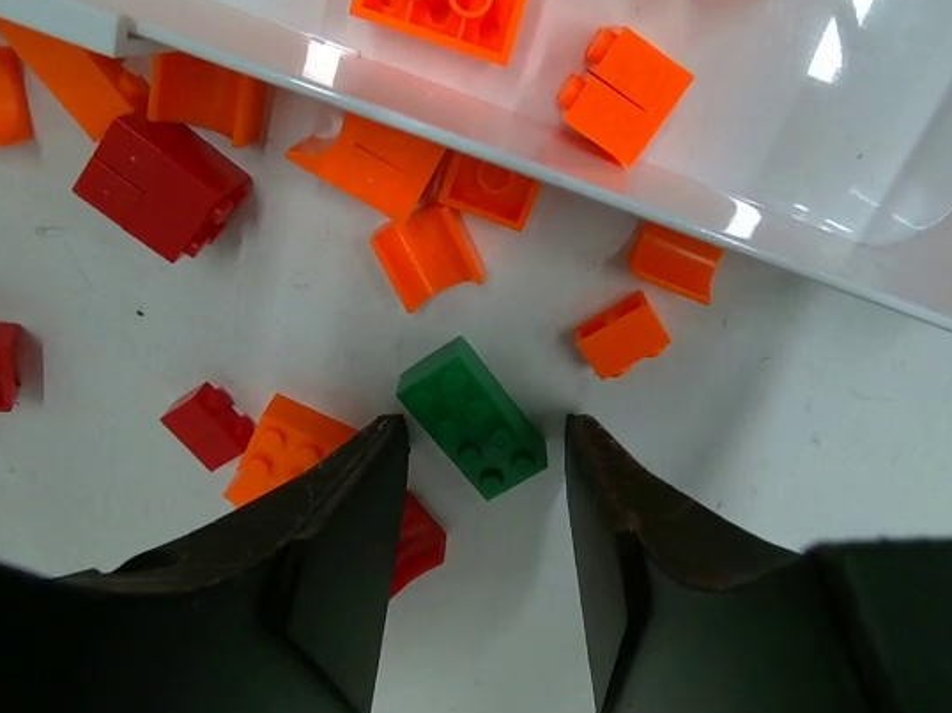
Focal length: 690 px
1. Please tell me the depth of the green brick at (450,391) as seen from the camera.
13.8 centimetres
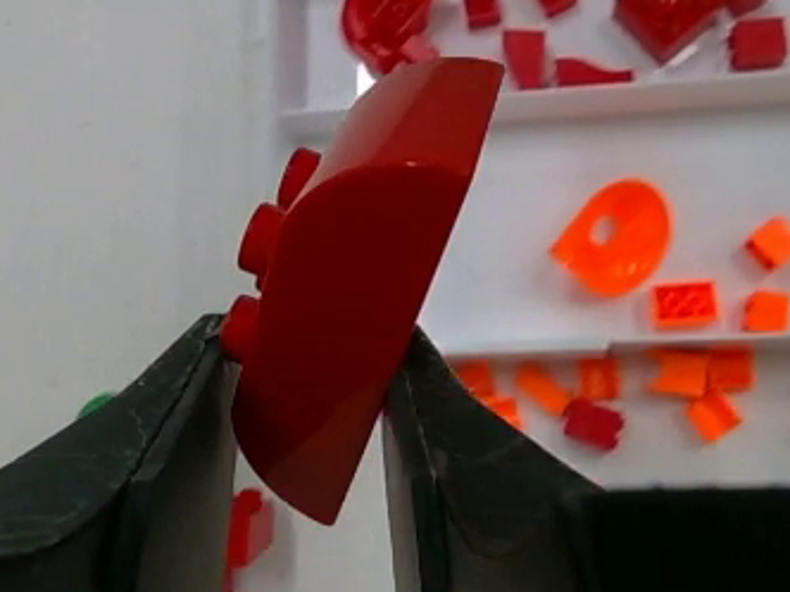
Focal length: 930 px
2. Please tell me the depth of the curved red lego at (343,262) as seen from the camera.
11.7 centimetres
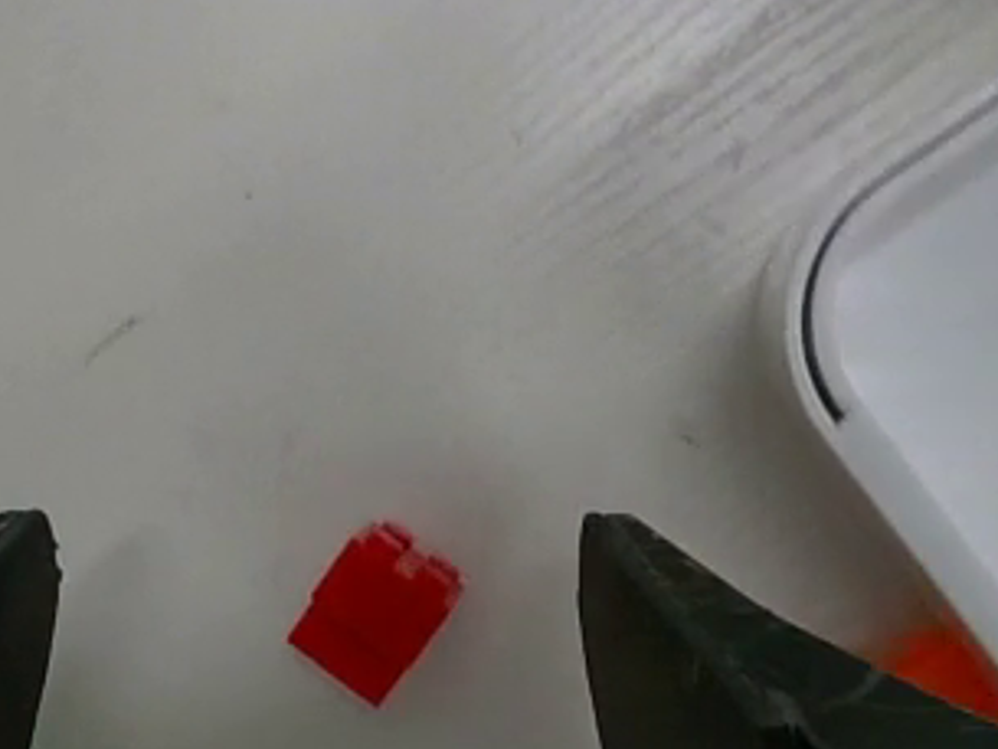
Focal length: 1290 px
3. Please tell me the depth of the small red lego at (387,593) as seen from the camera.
17.1 centimetres
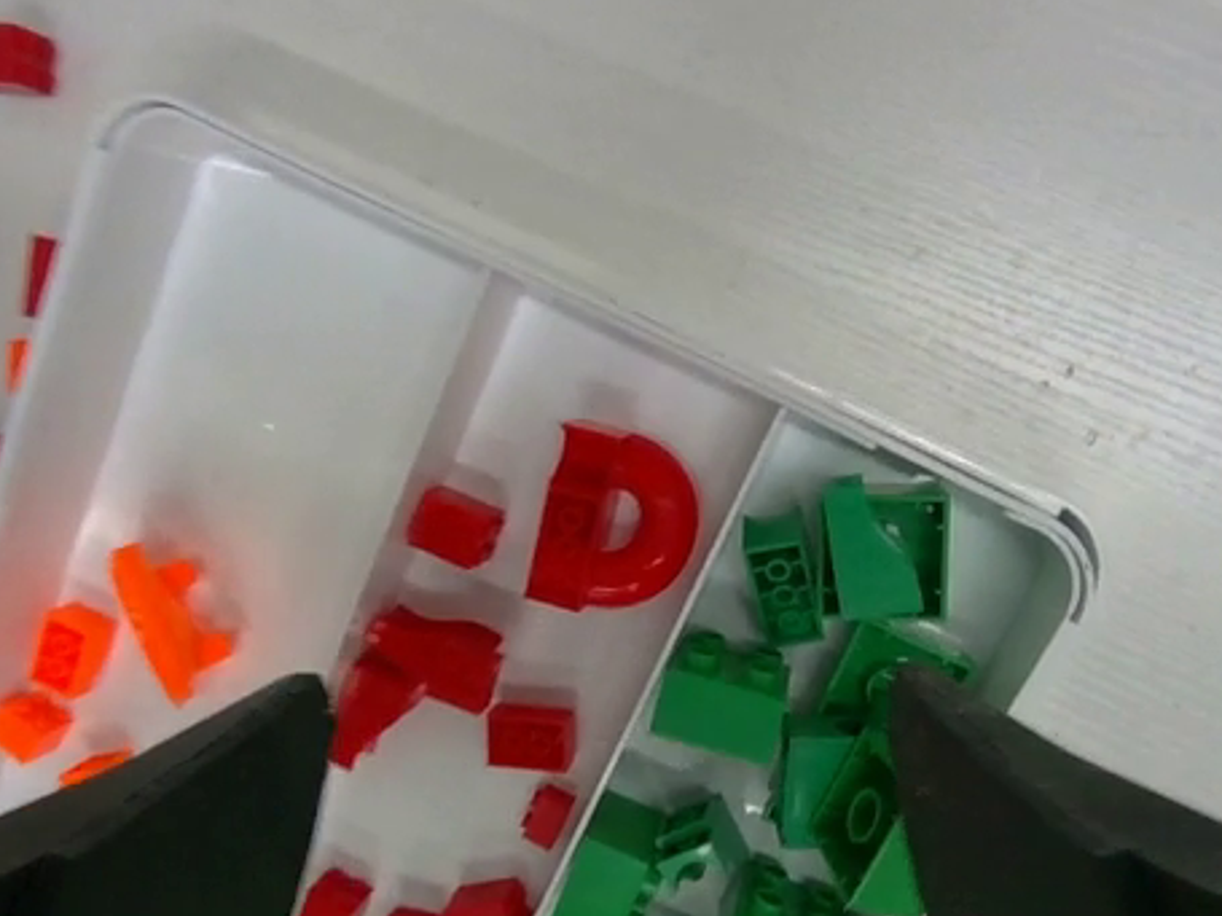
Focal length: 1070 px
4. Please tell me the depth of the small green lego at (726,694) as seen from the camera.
26.6 centimetres
